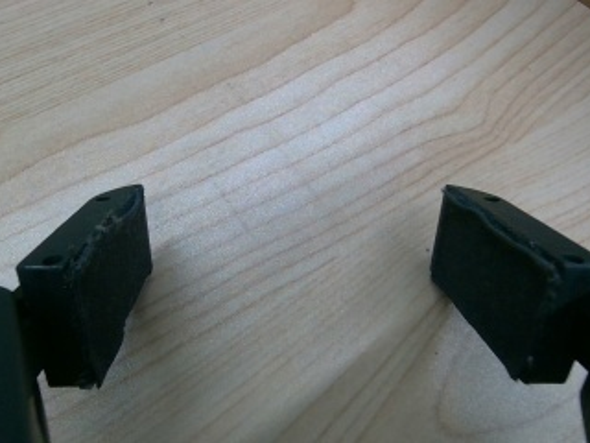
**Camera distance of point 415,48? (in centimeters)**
Point 415,48 sits about 13.9 cm away.

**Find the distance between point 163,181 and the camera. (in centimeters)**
About 11.0 cm from the camera.

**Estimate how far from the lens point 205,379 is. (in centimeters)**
Close to 8.9 cm.

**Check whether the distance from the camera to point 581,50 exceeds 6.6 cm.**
yep

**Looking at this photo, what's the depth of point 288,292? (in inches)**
Approximately 3.9 in.

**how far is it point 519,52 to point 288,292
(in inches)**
4.6 in or so.

